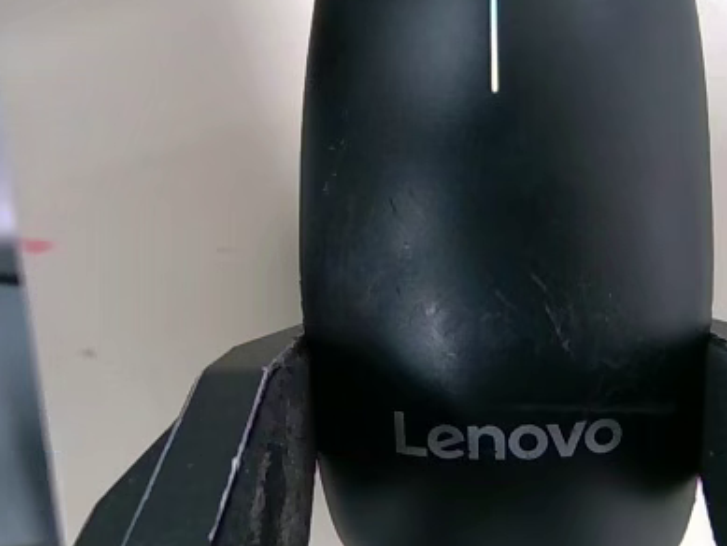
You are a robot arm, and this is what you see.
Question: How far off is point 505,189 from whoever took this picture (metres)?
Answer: Maybe 0.082 metres.

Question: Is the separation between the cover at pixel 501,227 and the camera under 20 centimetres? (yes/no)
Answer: yes

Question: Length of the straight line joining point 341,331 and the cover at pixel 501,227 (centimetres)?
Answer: Roughly 2.3 centimetres in a straight line.

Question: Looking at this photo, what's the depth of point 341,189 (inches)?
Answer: Around 3.6 inches.

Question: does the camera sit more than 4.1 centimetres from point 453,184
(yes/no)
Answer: yes

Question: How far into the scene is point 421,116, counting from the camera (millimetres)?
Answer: It's 86 millimetres away.

